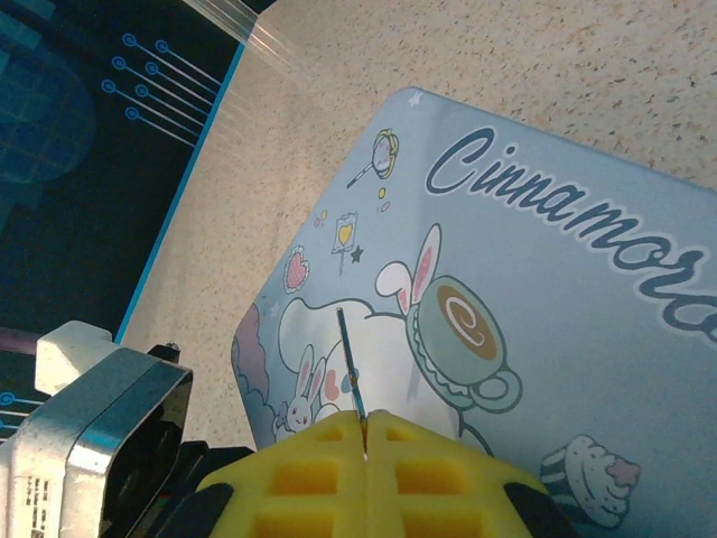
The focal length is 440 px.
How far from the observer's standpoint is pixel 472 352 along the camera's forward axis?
0.095m

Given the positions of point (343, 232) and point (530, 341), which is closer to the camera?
point (530, 341)

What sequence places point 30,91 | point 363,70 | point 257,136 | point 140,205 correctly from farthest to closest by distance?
1. point 140,205
2. point 30,91
3. point 257,136
4. point 363,70

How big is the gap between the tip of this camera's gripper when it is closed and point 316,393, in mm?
41

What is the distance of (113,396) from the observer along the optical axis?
11.4cm

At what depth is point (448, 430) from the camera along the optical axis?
0.310 feet

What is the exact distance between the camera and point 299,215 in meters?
0.341

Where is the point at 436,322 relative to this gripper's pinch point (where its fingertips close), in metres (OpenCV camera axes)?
(0.017, -0.023, 0.013)

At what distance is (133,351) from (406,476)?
9.6cm

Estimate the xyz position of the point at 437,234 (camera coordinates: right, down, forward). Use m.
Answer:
(0.020, -0.010, 0.115)

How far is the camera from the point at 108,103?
61.8cm

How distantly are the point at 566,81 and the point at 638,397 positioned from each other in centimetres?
17.5

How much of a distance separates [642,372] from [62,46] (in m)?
0.746

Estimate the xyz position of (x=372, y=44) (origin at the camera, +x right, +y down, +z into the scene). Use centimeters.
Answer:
(1.0, -18.5, 35.2)

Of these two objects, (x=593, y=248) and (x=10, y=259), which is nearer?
(x=593, y=248)

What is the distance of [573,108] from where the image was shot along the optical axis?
19.1 centimetres

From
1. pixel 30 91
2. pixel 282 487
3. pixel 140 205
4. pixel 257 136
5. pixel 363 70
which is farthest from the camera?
pixel 140 205

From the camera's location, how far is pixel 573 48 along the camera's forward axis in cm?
20.2

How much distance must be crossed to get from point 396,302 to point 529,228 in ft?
0.131

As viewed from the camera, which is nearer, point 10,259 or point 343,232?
point 343,232

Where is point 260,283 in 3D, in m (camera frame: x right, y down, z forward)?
(-0.079, 0.008, 0.350)

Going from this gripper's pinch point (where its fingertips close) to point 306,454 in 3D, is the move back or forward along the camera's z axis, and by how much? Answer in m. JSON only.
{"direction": "back", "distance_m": 0.020}

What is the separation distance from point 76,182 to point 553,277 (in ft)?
2.271

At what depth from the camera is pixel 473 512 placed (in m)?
0.059

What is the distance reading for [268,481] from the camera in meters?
0.067

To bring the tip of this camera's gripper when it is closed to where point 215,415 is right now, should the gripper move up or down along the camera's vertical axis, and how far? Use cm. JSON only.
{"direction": "down", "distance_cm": 7.2}
